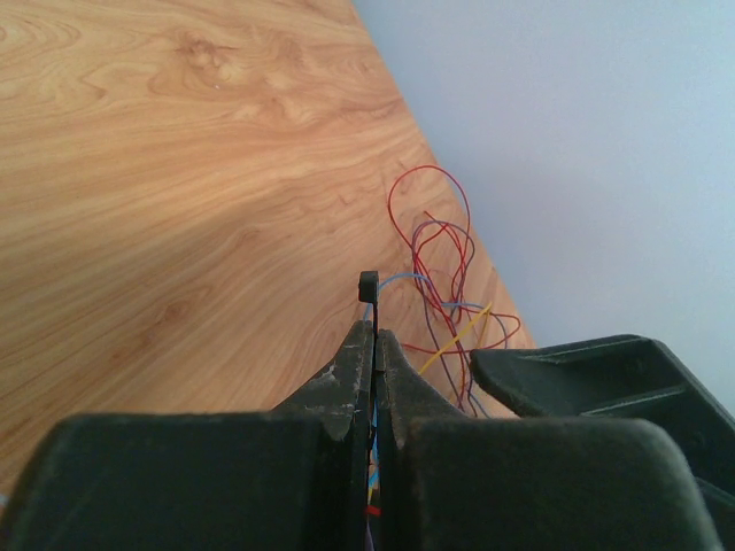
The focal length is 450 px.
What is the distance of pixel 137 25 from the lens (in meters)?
0.21

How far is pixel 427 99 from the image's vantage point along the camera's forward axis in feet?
2.06

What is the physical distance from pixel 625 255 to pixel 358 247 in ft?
1.58

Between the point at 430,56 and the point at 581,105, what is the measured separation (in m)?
0.21

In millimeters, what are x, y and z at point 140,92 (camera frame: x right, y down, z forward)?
(-105, -84, 199)

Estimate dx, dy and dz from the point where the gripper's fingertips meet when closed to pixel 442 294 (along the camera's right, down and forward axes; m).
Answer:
(0.064, -0.005, 0.266)

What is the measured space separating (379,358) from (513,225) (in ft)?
1.94

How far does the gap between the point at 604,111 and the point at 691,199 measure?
16.1 centimetres

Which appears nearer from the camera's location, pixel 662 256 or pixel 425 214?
pixel 425 214

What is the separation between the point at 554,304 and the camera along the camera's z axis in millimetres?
686

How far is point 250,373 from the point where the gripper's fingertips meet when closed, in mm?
69

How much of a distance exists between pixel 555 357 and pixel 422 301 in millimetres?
218

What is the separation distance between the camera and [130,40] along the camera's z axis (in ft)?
0.68

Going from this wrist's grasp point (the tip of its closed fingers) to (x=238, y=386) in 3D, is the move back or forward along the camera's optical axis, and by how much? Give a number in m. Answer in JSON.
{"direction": "forward", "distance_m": 0.032}

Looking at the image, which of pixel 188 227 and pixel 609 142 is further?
pixel 609 142

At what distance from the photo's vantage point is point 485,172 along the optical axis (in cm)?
64.1

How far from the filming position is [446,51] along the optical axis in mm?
600

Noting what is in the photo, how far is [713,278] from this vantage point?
601 millimetres

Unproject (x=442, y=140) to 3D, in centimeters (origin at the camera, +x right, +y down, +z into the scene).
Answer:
(9.8, -19.9, 64.2)

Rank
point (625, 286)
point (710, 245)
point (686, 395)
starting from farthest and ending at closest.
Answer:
point (625, 286) → point (710, 245) → point (686, 395)

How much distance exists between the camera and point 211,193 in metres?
0.21

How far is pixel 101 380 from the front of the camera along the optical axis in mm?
139

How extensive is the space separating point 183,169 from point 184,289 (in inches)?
2.38

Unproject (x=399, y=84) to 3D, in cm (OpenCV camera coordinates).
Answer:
(3.5, -27.7, 63.4)

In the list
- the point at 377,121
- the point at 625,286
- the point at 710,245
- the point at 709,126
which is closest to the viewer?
the point at 377,121

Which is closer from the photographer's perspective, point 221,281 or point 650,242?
point 221,281

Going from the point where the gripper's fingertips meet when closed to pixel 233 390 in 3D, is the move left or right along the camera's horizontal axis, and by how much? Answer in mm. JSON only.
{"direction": "left", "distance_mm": 55}
